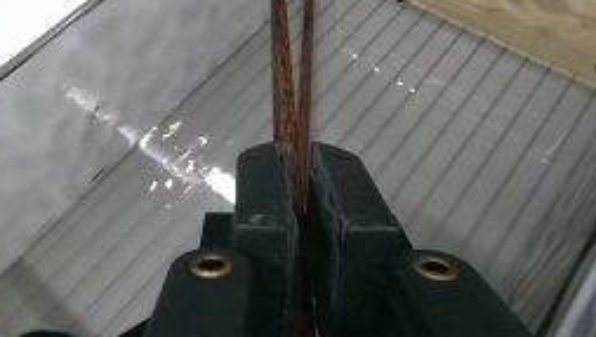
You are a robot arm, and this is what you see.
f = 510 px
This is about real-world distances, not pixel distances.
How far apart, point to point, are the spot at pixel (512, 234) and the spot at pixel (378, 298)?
Best guess: 0.140 m.
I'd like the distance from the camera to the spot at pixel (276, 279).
I'd say 0.075 m.
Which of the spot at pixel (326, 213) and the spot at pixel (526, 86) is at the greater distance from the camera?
Probably the spot at pixel (526, 86).
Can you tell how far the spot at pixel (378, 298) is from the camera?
That's 0.077 m.
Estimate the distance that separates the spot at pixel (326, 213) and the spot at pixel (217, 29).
Roughly 0.159 m in a straight line.
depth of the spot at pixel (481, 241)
The camera is 0.198 m from the spot at pixel (481, 241).
